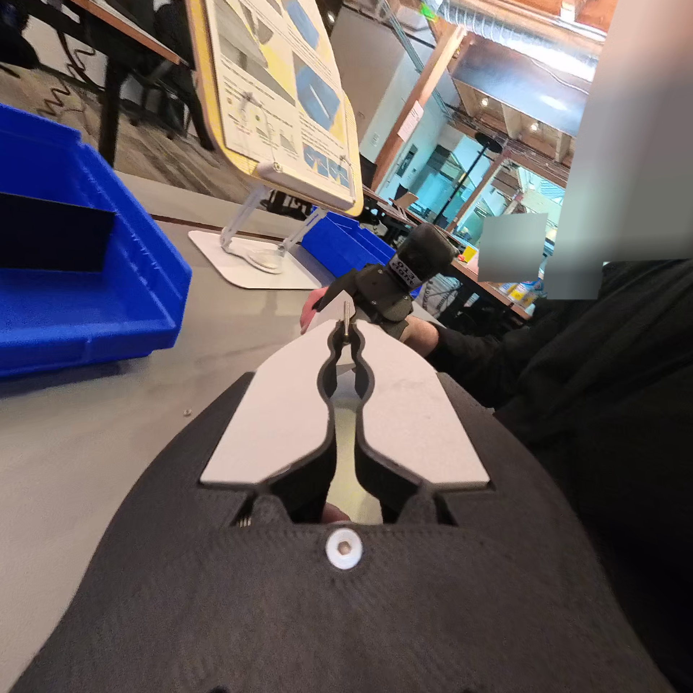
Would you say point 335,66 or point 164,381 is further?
point 335,66

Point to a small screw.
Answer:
(347,318)

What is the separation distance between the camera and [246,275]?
49.2 cm

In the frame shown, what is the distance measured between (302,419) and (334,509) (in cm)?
21.5

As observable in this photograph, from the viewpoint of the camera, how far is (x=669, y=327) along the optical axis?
277mm

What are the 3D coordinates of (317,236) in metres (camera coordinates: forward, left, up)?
(0.724, 0.073, 0.274)

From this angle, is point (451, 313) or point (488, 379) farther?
point (451, 313)

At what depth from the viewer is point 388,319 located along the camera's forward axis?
31.2 centimetres

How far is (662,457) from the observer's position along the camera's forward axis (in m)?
0.214

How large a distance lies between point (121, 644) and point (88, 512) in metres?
0.198

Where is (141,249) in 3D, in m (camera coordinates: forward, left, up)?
(0.275, 0.194, 0.091)

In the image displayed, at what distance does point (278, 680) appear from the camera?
1.45 inches

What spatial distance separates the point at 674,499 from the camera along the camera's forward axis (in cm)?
20.6

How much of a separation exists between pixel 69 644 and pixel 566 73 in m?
5.151

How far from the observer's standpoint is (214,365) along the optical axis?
0.315m

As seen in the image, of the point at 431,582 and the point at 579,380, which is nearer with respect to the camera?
the point at 431,582

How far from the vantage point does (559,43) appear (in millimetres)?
2868

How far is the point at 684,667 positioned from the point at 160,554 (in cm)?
32.5
